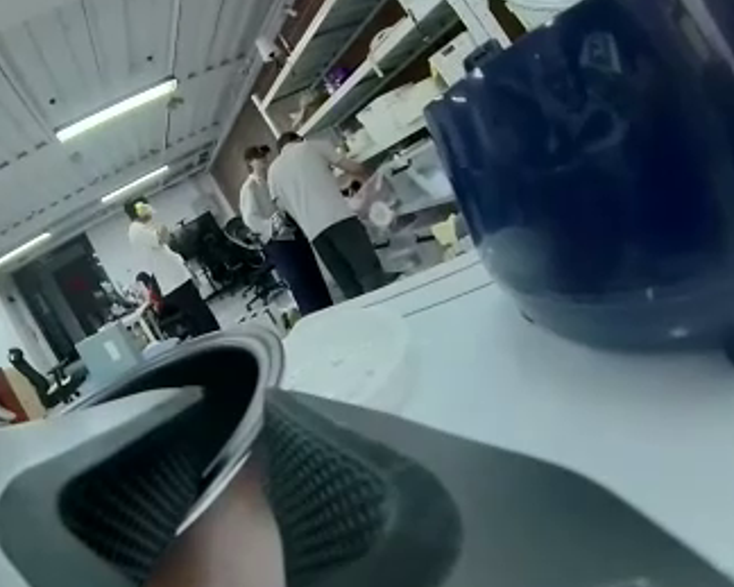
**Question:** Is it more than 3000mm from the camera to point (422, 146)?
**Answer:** no

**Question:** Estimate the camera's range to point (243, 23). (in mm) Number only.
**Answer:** 2636

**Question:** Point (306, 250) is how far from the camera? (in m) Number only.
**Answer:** 2.480

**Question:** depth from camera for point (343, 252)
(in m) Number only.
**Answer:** 1.928

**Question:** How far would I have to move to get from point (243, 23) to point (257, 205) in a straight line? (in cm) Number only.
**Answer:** 214.5

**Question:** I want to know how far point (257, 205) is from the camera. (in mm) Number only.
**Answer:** 2308

